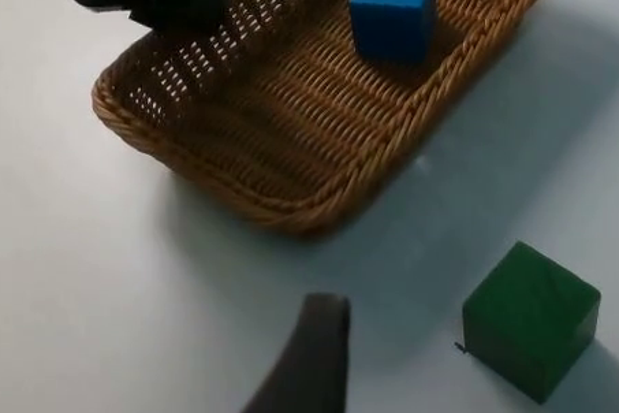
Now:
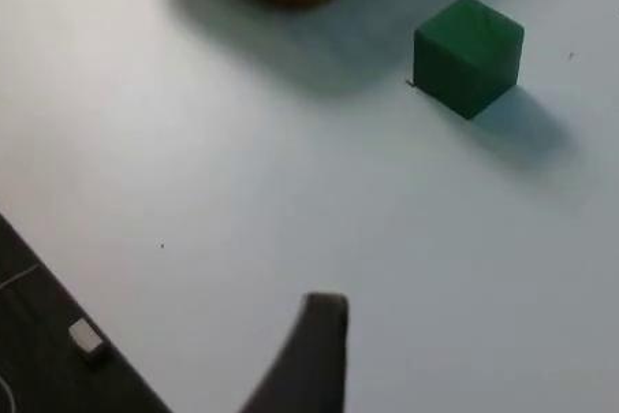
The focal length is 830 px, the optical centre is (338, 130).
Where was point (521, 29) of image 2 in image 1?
[595, 291]
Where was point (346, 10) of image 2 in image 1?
[371, 233]
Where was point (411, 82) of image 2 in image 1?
[463, 347]
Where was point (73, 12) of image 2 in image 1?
[51, 267]
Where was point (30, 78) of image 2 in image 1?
[7, 374]
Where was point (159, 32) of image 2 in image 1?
[153, 287]
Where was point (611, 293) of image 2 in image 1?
out of view
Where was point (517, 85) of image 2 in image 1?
[593, 341]
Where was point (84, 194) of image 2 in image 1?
out of view
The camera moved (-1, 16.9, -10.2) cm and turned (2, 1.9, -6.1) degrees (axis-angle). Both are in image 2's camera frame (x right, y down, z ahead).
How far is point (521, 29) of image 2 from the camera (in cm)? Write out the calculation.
Same point in image 1: (595, 291)
Lens distortion: small
Corrected for the turn = (595, 291) rotated by (-2, -1.9, 6.1) degrees = (547, 345)
Parallax in y = 345 − 29 = 316 px
Pixels from centre = 345 − 130 = 215 px
Depth = (focal length × move down − pixels from centre × move ahead) / parallax = (830 × 16.9 − 215 × (-10.2)) / 316 = (14027 − (-2193)) / 316 = 16220 / 316 = 51.3 cm
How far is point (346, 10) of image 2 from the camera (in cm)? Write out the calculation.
Same point in image 1: (371, 233)
Lens distortion: small
Corrected for the turn = (371, 233) rotated by (-2, -1.9, 6.1) degrees = (331, 264)
Parallax in y = 264 − 10 = 254 px
Pixels from centre = 264 − 130 = 134 px
Depth = (focal length × move down − pixels from centre × move ahead) / parallax = (830 × 16.9 − 134 × (-10.2)) / 254 = (14027 − (-1366.8)) / 254 = 15393.8 / 254 = 60.6 cm
